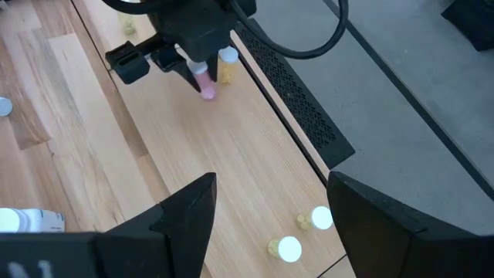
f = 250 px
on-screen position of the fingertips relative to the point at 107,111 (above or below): Below.
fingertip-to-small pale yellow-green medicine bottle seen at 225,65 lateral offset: 47 mm left.
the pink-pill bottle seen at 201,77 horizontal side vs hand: Left.
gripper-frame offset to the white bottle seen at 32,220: 252 mm left / 123 mm down / 129 mm forward.
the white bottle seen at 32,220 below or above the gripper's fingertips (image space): Below.
